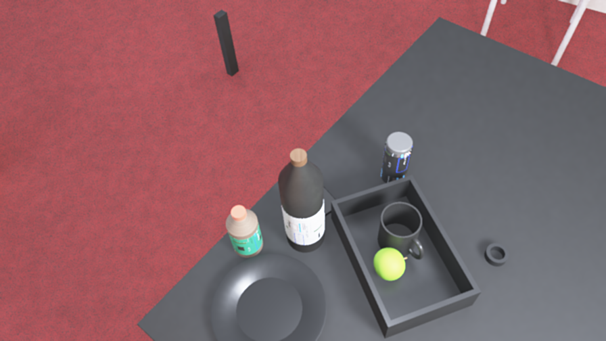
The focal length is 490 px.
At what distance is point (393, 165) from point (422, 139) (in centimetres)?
19.6

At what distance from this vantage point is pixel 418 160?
124.2 cm

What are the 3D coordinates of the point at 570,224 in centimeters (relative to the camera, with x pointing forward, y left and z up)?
(112.0, -61.3, -12.3)

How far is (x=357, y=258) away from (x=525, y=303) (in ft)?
1.20

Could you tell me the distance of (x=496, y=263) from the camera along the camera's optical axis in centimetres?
105.8

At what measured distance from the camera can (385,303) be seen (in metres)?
1.03

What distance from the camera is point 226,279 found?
1.06m

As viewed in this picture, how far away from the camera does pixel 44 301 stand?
6.198ft

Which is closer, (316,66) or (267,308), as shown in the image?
(267,308)

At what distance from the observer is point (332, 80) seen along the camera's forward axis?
2.50 meters

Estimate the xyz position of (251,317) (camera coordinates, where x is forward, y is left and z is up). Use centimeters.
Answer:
(102.6, 10.7, -30.9)

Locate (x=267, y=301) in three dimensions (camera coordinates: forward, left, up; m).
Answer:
(1.045, 0.076, -0.280)

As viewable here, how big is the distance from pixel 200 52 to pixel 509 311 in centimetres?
214.5

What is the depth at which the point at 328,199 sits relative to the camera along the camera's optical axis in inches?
46.37

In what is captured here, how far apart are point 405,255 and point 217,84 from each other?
1.70m

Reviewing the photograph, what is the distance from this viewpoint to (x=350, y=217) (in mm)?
1153

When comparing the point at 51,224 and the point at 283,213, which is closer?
the point at 283,213

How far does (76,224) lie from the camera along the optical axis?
2.08 meters

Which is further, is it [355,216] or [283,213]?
[355,216]

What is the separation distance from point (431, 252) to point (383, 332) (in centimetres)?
21.9

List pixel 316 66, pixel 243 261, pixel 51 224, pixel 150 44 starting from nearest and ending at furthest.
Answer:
pixel 243 261 < pixel 51 224 < pixel 316 66 < pixel 150 44

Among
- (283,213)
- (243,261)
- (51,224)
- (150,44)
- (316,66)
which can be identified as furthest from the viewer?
(150,44)

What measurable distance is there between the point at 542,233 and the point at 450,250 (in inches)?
9.99
